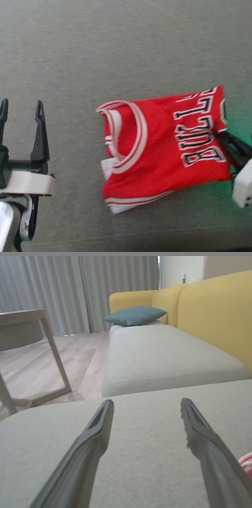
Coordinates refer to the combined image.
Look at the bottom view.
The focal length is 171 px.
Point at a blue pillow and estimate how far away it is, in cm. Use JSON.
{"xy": [134, 316], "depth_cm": 158.3}
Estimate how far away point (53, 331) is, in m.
3.396
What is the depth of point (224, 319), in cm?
83.0
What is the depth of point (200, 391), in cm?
41.0
